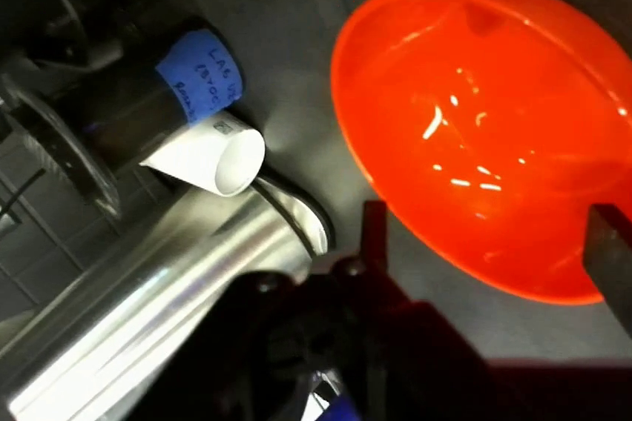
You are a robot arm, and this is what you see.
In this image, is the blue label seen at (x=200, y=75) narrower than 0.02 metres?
No
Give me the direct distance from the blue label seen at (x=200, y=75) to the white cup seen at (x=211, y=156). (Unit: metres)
Approximately 0.066 metres
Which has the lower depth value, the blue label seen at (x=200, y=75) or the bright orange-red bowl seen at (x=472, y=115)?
The bright orange-red bowl
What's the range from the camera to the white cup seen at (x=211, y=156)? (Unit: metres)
Approximately 0.394 metres
